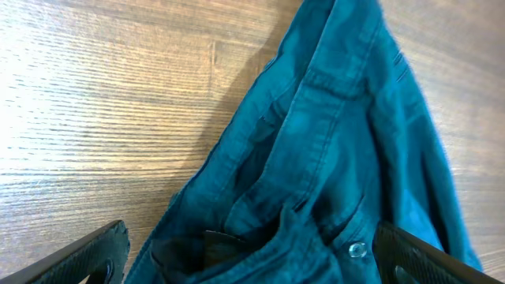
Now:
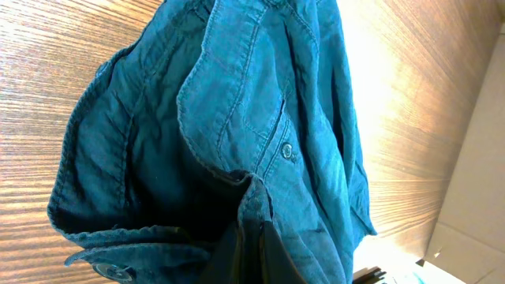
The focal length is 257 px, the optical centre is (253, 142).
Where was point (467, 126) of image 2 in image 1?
out of view
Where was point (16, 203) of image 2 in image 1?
out of view
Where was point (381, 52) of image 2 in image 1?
[444, 104]
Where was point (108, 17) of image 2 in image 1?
[103, 177]
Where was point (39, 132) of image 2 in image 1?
out of view
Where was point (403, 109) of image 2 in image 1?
[492, 158]
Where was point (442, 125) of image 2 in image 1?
out of view
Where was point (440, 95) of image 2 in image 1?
out of view
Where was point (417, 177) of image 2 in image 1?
out of view
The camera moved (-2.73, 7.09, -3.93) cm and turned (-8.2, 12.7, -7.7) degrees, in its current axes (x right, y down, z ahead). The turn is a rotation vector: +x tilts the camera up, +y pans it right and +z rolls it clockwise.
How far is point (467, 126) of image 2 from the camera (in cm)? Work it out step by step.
In image 1: out of view, so can't triangulate
Depth ≈ 80.1 cm
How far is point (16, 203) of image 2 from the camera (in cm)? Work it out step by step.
In image 1: out of view, so can't triangulate
Depth ≈ 16.7 cm
